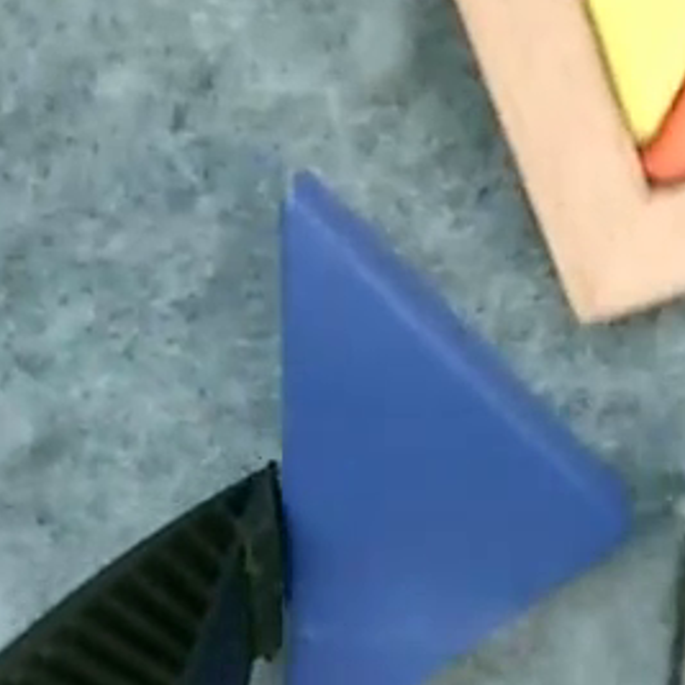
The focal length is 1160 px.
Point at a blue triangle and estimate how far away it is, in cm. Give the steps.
Location: (409, 465)
Endpoints: (280, 468), (606, 463)
Size in pixels = √((606 − 280)² + (468 − 463)²) = 326 px
Physical size ≈ 3.3 cm
Distance from the camera = focal length × physical size / size in pixels = 1160 × 3.3 / 326 = 11.7 cm
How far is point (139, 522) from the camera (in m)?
0.124
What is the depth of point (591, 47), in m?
0.098
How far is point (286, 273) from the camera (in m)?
0.107
